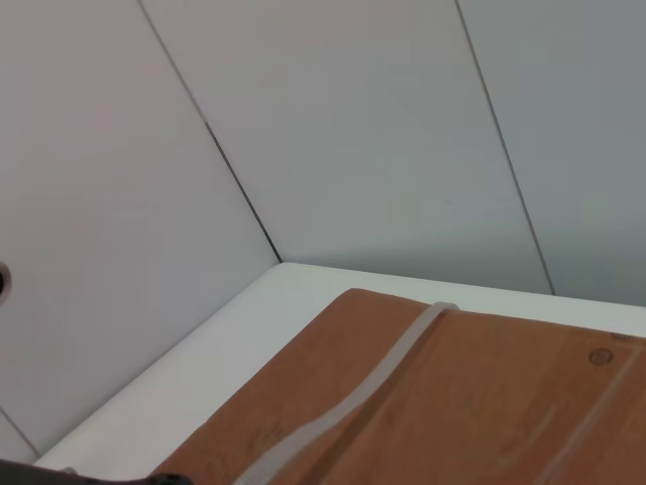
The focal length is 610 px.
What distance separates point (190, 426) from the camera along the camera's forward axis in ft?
2.303

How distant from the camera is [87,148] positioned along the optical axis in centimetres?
80.8

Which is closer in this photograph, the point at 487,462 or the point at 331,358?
the point at 487,462

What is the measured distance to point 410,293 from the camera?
72.3cm

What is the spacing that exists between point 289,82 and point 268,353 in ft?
1.102

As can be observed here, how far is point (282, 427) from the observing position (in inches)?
14.23

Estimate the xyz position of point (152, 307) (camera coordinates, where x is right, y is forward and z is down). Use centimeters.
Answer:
(-25.6, 88.8, 9.2)

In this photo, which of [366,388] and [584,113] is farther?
[584,113]

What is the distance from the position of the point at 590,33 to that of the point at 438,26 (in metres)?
0.134

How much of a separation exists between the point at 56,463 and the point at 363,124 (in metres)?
0.563

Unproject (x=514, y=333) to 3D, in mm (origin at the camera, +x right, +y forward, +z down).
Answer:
(99, 330, 48)

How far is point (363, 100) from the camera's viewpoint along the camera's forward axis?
0.665 m

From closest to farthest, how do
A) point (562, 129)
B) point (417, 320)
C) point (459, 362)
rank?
point (459, 362) → point (417, 320) → point (562, 129)

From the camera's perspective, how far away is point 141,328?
88.0cm

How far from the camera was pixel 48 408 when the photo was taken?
0.806 m

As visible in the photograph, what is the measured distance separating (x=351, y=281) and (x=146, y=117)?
0.363 meters

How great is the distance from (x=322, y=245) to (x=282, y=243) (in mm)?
104

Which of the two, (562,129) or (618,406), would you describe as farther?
(562,129)

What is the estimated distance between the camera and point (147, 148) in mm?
857

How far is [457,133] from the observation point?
612 mm

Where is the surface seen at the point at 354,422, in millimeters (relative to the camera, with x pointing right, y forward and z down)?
(14, 332, 97)

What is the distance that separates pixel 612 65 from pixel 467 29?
0.410 feet

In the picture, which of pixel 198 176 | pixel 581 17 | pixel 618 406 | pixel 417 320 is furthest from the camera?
pixel 198 176
